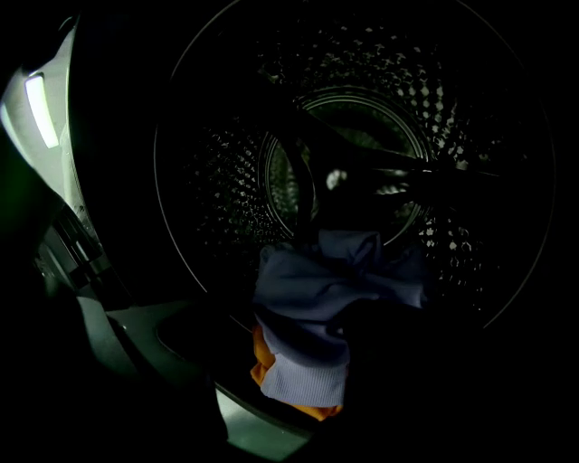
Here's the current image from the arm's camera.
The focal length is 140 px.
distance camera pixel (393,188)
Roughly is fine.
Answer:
0.31 m.
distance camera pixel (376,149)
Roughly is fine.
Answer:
0.29 m.
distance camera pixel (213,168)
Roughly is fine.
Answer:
0.29 m.
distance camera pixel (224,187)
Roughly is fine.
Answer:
0.33 m.
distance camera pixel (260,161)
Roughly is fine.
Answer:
0.41 m.
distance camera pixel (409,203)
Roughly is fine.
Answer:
0.31 m.
